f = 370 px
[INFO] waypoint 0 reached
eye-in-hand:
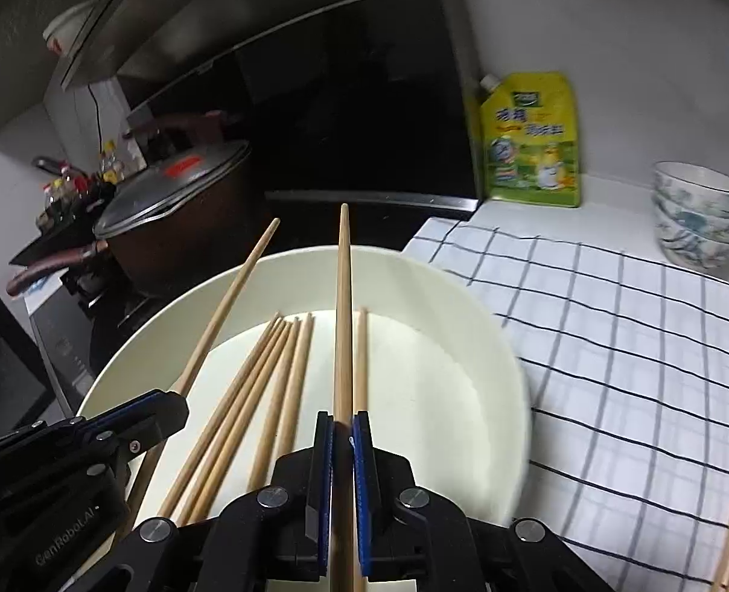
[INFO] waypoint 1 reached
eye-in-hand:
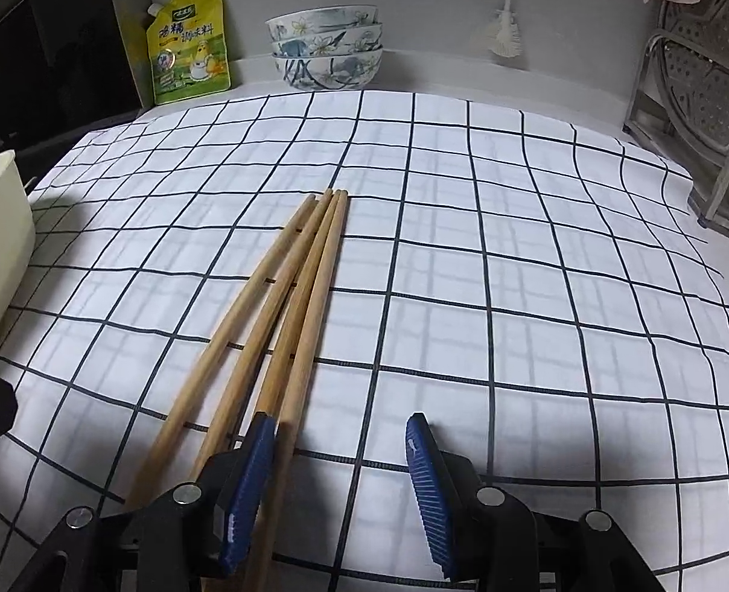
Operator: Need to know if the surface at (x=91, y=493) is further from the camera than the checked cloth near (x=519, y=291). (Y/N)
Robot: N
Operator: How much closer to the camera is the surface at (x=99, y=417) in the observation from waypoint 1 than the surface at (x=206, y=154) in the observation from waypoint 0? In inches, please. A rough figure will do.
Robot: 8 inches
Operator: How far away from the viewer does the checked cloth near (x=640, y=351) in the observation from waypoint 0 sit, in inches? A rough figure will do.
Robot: ~9 inches
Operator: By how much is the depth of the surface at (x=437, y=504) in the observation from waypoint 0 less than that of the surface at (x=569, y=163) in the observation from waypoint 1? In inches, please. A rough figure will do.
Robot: 8 inches
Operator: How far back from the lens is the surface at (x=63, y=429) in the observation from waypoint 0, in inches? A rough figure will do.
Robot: ~4 inches
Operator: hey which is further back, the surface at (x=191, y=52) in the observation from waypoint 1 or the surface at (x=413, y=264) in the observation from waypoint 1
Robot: the surface at (x=191, y=52) in the observation from waypoint 1
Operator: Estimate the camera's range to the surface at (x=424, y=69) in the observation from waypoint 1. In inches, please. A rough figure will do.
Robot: ~16 inches
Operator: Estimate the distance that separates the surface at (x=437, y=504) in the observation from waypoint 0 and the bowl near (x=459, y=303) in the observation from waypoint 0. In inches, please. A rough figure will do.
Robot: ~6 inches
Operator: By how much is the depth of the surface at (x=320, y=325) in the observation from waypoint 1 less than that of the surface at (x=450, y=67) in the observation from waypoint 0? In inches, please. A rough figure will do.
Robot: 8 inches
